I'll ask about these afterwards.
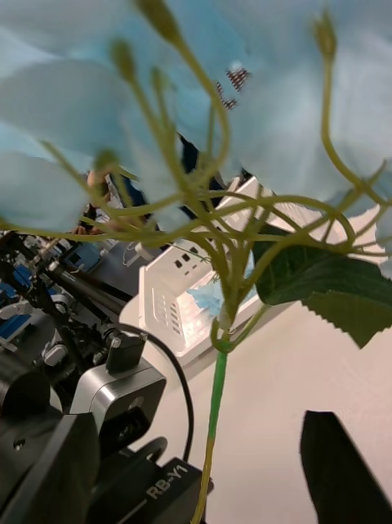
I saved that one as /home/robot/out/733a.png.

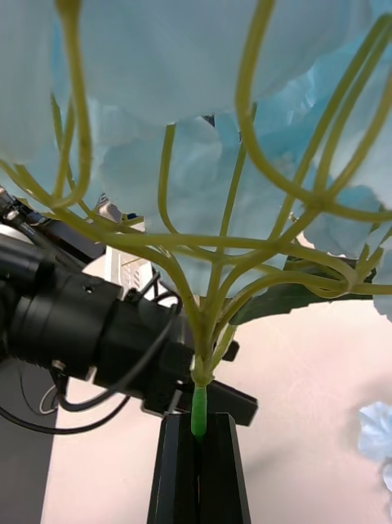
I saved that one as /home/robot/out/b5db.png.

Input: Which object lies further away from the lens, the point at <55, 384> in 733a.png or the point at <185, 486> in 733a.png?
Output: the point at <55, 384> in 733a.png
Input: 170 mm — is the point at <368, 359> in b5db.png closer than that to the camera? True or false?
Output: false
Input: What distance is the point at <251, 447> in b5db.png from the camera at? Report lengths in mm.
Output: about 393 mm
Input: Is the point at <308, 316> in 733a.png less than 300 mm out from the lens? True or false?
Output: false
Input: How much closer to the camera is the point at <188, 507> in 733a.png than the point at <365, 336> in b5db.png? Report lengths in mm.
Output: 246 mm
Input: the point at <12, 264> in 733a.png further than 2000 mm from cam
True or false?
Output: false
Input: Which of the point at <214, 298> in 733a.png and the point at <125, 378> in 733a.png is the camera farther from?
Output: the point at <214, 298> in 733a.png
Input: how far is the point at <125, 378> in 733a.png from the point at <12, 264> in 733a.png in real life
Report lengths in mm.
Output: about 1273 mm
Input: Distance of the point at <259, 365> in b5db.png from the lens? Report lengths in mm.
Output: about 470 mm
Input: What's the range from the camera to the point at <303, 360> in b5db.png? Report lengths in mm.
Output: about 442 mm
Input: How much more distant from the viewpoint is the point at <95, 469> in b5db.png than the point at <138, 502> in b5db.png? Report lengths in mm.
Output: about 65 mm
